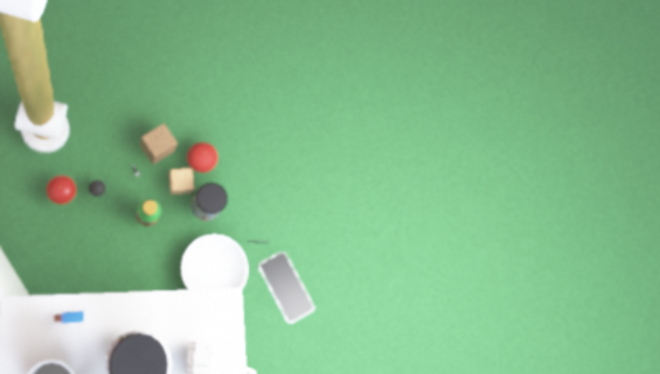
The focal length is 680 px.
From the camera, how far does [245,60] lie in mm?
1742

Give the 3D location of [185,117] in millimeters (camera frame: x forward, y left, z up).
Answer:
(1660, 363, 172)

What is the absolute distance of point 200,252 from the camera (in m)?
1.594

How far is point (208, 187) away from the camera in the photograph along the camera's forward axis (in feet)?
5.026

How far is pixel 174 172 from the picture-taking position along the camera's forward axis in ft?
5.159

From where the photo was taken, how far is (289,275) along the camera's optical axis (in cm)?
165.5

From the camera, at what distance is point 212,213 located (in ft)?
5.002

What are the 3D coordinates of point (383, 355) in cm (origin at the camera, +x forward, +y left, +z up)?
(169.8, -11.5, -39.4)

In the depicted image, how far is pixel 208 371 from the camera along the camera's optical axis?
98.6 centimetres

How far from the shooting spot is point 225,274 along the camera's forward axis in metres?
1.610

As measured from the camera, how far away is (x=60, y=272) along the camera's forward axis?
1.492m

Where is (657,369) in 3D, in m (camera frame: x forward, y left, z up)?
(1.915, -0.788, -0.444)
